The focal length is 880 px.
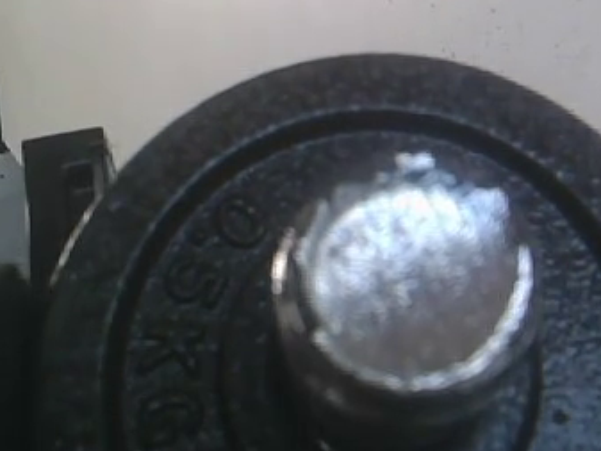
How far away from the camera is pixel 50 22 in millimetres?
727

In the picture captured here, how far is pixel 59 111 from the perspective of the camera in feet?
2.42

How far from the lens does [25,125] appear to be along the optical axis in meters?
0.86

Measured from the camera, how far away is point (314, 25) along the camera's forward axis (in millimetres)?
365

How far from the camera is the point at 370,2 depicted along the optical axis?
32.7 centimetres

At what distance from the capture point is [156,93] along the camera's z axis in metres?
0.54

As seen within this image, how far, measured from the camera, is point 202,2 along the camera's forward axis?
0.46 m

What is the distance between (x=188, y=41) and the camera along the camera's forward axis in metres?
0.49
